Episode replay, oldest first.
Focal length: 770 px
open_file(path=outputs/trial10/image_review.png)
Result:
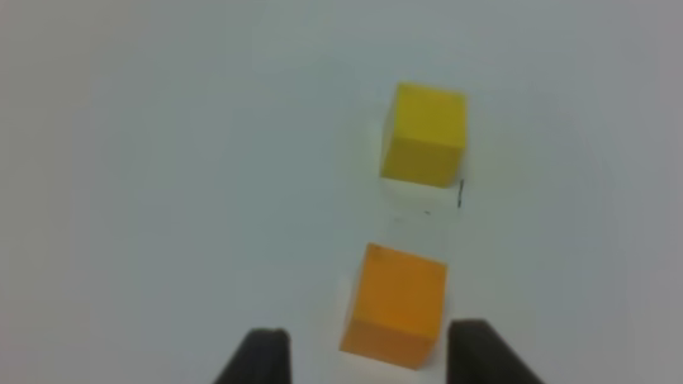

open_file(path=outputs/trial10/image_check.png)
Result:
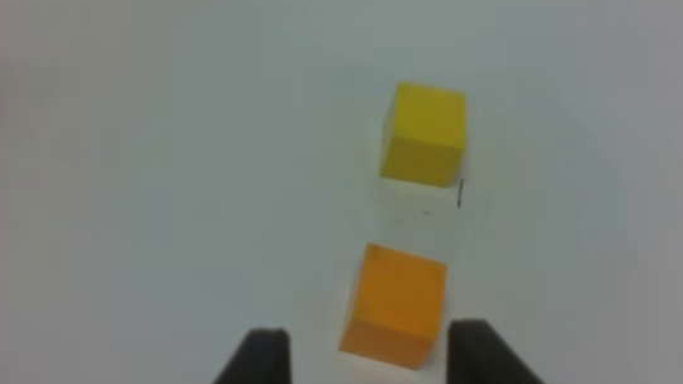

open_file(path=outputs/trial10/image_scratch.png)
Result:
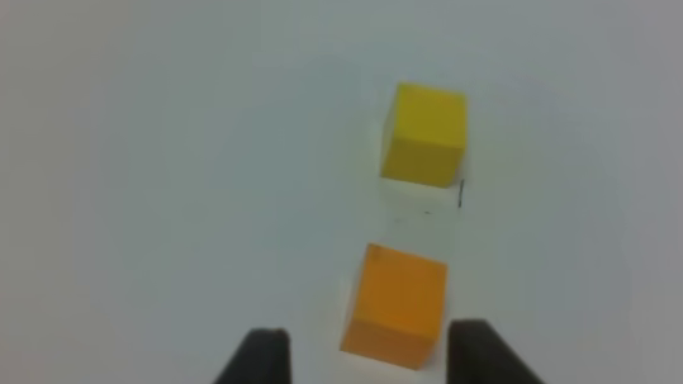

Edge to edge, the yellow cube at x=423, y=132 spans 4.5 centimetres.
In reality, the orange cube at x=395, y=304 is 4.1 centimetres wide.
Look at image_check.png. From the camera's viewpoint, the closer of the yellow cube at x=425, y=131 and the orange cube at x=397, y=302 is the orange cube.
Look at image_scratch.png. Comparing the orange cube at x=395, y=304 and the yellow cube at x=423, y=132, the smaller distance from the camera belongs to the orange cube.
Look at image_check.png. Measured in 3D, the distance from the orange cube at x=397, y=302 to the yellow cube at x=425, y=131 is 10.5 centimetres.
